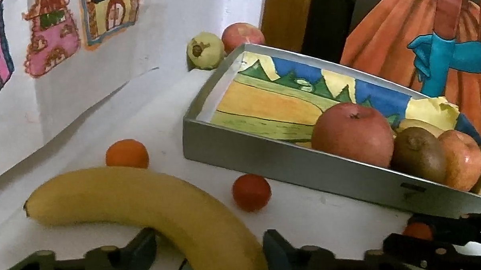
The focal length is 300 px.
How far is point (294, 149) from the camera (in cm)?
20.1
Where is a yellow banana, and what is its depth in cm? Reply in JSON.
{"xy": [225, 257], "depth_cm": 13.5}
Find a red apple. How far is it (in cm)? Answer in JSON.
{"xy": [351, 131], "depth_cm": 20.0}
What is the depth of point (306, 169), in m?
0.209
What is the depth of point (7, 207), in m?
0.162
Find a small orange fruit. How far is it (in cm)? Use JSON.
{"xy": [125, 152], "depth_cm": 20.1}
